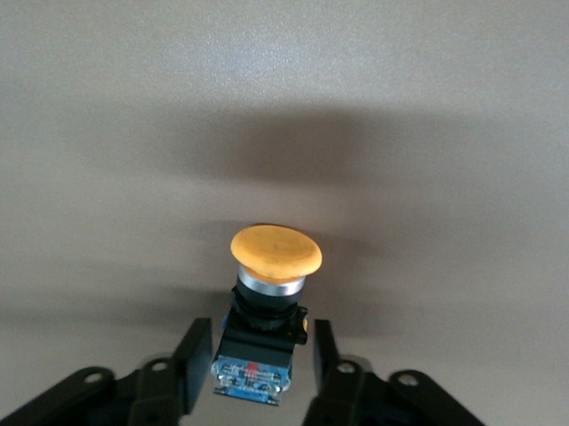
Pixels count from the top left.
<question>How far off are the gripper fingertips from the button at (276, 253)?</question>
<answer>2.0 inches</answer>
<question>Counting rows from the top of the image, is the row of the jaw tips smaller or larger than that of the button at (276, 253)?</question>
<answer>larger</answer>
